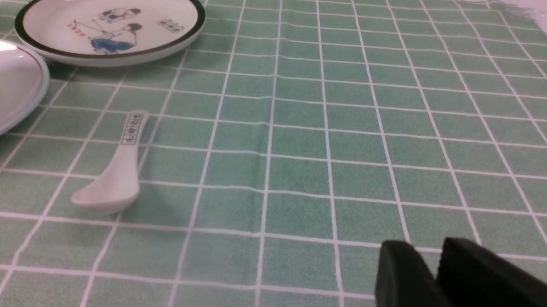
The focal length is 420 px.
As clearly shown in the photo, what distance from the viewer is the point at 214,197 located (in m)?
0.295

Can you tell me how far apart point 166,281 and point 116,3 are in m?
0.382

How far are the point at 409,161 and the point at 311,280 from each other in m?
0.141

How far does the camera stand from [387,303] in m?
0.087

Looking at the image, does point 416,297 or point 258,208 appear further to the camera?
point 258,208

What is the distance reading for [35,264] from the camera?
0.247 metres

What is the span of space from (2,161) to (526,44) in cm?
55.6

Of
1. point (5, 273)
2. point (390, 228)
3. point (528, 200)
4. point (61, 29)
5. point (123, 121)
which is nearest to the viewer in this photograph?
point (5, 273)

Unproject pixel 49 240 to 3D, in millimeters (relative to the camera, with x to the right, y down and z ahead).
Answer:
(-139, 54, 260)

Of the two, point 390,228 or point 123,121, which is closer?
point 390,228

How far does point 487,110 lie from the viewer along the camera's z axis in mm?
396

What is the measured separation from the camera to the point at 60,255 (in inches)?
9.94

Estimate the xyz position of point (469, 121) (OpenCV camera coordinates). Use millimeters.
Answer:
(178, -29, 382)

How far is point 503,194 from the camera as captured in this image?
0.315 metres

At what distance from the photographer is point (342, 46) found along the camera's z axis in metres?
0.475

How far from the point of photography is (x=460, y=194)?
31.3 cm

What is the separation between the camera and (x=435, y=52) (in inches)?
18.71

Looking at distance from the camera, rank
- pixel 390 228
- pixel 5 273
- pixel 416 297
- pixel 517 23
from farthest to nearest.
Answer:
pixel 517 23
pixel 390 228
pixel 5 273
pixel 416 297

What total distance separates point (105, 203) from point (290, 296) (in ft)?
0.406

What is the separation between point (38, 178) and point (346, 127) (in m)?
0.244

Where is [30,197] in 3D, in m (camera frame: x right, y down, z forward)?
(-0.166, 0.030, 0.285)

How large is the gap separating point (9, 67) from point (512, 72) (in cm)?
49.9

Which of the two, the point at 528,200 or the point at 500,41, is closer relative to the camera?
the point at 528,200
